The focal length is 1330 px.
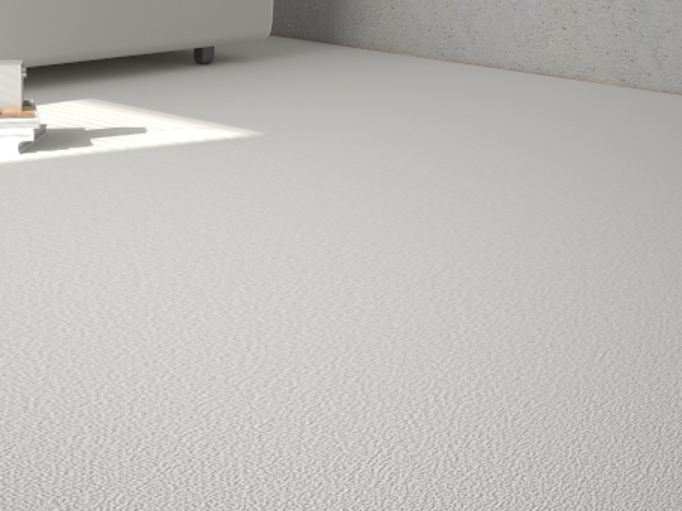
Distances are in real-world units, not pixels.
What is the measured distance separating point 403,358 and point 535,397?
0.26 metres

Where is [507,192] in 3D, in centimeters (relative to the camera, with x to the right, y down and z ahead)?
(43, -16, 338)

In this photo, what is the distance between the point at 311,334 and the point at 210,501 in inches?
24.5

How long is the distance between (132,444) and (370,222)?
49.0 inches

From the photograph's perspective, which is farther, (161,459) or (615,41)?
(615,41)

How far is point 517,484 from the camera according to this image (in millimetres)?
1813

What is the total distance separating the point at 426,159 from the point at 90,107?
123 cm

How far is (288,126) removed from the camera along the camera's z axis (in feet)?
13.5

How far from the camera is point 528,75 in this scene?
5.28 meters

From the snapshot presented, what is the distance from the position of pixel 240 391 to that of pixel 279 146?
1814 mm

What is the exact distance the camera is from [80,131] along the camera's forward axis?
13.0 feet

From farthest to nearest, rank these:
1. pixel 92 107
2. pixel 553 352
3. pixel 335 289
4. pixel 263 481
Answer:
1. pixel 92 107
2. pixel 335 289
3. pixel 553 352
4. pixel 263 481

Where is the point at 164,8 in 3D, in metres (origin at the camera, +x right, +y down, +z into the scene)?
(-0.66, -0.92, 4.92)

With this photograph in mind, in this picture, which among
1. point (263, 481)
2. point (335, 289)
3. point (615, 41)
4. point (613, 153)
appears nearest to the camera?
point (263, 481)

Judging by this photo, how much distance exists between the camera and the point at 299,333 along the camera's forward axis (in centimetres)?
236

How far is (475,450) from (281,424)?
289 mm

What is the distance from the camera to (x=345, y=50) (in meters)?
5.82

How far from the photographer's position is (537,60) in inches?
210

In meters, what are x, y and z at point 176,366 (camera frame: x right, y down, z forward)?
(-0.26, 0.17, 2.20)

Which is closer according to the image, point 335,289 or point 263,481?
point 263,481

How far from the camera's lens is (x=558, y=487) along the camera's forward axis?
181 centimetres

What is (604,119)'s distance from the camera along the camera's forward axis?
440cm
